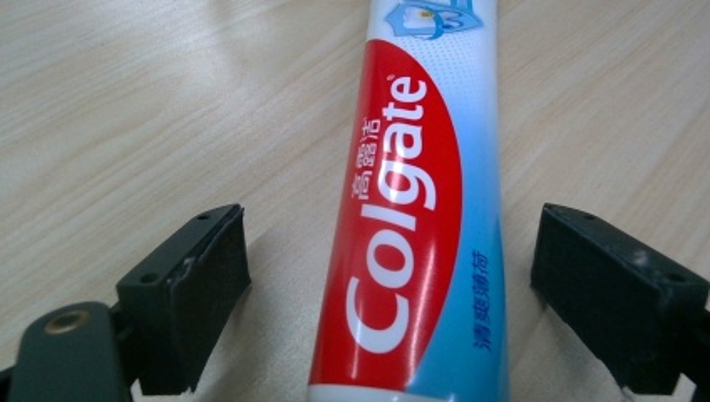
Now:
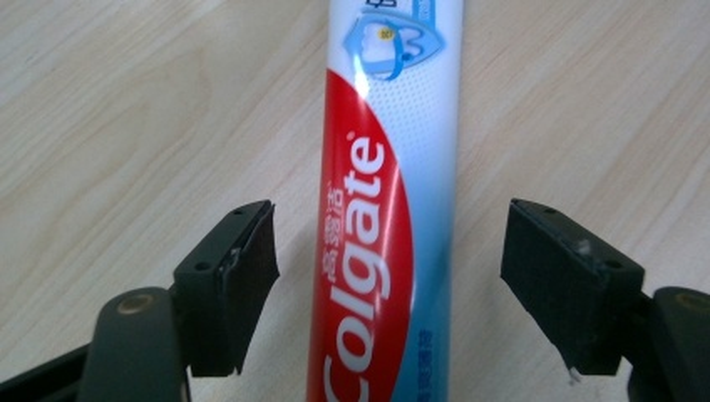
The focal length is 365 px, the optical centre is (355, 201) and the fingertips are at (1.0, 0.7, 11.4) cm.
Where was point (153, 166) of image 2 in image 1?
[174, 126]
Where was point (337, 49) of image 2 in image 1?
[379, 22]
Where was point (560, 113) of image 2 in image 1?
[596, 111]
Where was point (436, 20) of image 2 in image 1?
[473, 8]
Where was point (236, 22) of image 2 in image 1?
[279, 23]
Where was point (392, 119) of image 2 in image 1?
[434, 64]
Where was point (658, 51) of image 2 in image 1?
[686, 69]
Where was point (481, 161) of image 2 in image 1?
[518, 146]
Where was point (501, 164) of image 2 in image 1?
[540, 151]
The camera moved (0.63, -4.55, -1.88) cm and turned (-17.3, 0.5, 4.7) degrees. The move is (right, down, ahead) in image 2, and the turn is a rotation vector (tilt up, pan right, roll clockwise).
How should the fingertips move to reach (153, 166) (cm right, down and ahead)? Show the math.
Same point in image 1: (174, 126)
Lens distortion: small
Without the rotation = (174, 126) rotated by (17.3, -0.5, -4.7) degrees = (138, 17)
Parallax in y = 17 - 166 = -149 px
Pixels from centre = 17 - 201 = -184 px
Depth = (focal length * move down - pixels from centre * move ahead) / parallax = (365 * (-4.55) - (-184) * (-1.88)) / (-149) = (-1660.75 - 345.92) / (-149) = -2006.67 / (-149) = 13.5 cm
Right of the camera = (x - centre x) * depth / focal length = (153 - 355) * 13.5 / 365 = -7.5 cm
Down from the camera = (y - centre y) * depth / focal length = (166 - 201) * 13.5 / 365 = -1.3 cm
From the fingertips = (right, down, depth) - fingertips = (-7.5, -1.3, 13.5) - (1.0, 0.7, 11.4) = (-8.5, -2.0, 2.1) cm
Between the fingers? no
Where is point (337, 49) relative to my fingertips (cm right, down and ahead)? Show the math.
Same point in image 1: (379, 22)
Lens distortion: small
Without the rotation = (379, 22) rotated by (17.3, -0.5, -4.7) degrees = (358, -146)
Parallax in y = -146 - 49 = -195 px
Pixels from centre = -146 - 201 = -347 px
Depth = (focal length * move down - pixels from centre * move ahead) / parallax = (365 * (-4.55) - (-347) * (-1.88)) / (-195) = (-1660.75 - 652.36) / (-195) = -2313.11 / (-195) = 11.9 cm
Right of the camera = (x - centre x) * depth / focal length = (337 - 355) * 11.9 / 365 = -0.6 cm
Down from the camera = (y - centre y) * depth / focal length = (49 - 201) * 11.9 / 365 = -5.0 cm
From the fingertips = (right, down, depth) - fingertips = (-0.6, -5.0, 11.9) - (1.0, 0.7, 11.4) = (-1.6, -5.7, 0.5) cm
Between the fingers? no
